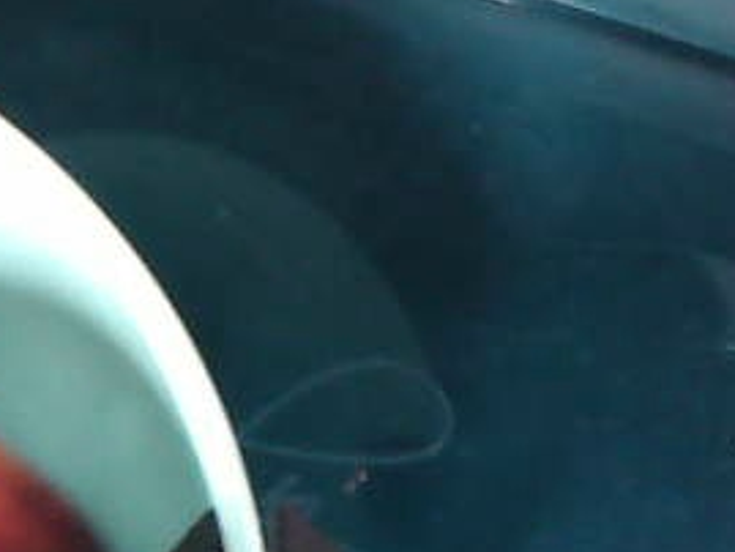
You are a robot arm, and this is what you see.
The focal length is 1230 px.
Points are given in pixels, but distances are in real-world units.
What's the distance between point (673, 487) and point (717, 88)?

around 1.8 inches

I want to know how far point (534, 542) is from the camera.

around 5.7 inches

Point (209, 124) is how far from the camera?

around 5.9 inches

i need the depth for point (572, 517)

around 5.6 inches

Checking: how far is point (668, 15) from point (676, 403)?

around 1.7 inches

